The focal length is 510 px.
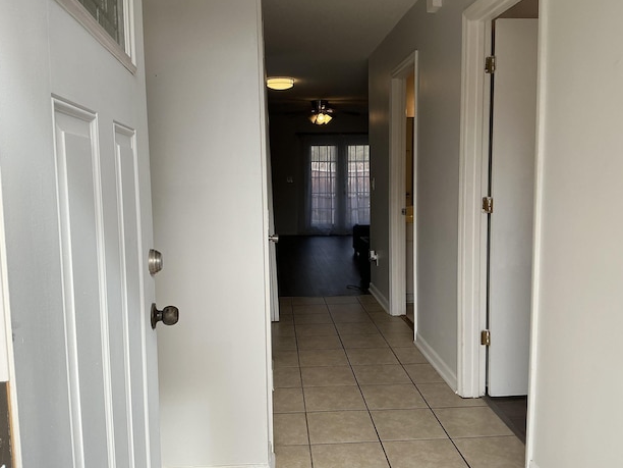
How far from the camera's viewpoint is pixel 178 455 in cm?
201

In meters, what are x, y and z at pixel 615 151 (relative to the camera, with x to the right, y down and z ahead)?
(0.89, -0.24, 1.49)

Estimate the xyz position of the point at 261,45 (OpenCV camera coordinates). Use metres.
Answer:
(-0.20, -0.73, 1.99)

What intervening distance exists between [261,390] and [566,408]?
1.11 m

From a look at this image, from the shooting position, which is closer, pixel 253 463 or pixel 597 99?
pixel 597 99

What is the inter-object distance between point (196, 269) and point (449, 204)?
65.4 inches

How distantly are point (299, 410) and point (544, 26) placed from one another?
212 cm

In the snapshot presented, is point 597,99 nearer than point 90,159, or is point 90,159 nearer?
point 90,159

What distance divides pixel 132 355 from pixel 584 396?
4.72 ft

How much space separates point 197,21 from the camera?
1.84 meters

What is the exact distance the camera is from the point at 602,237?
1560 millimetres

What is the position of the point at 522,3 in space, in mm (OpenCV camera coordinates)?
(1131, -1231, 2728)

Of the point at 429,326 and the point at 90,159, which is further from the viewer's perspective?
the point at 429,326

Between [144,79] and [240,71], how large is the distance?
74cm

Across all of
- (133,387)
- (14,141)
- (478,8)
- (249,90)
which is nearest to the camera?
(14,141)

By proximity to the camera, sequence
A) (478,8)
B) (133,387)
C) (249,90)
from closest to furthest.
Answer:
(133,387), (249,90), (478,8)

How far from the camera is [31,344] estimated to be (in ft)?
1.80

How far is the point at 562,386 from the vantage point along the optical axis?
1802 mm

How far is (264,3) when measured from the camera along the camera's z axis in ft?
11.6

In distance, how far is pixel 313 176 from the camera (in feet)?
35.6

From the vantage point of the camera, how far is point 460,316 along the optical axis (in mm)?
2832

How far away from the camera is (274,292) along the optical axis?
14.1 feet

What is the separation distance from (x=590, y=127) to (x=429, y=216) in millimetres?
1836
